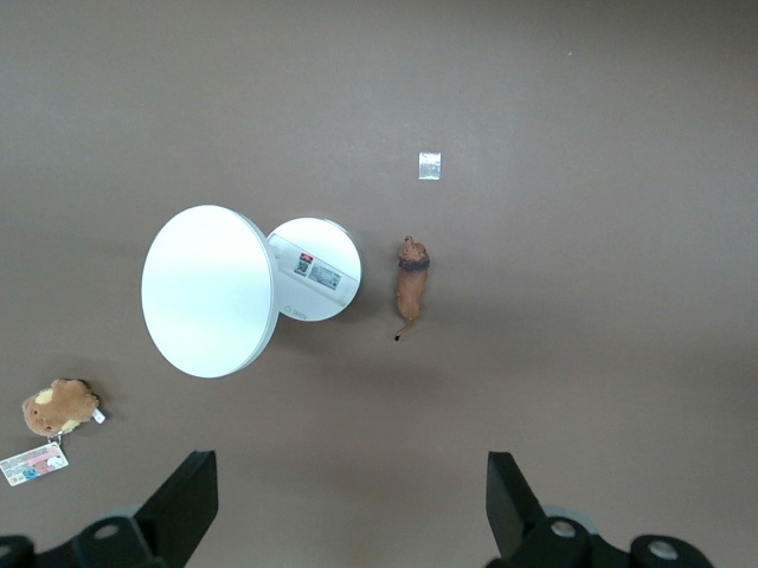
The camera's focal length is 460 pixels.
Input: In camera terms, does the TCP go up or down to point at the lion statue at column 410, row 284?
Output: up
Input: For the lion statue at column 410, row 284, what's the left/right correction for the gripper?
Output: 3.9 cm to the right
Input: What advance is still needed to bring the fingertips level with the lion statue at column 410, row 284?
Output: 33.3 cm
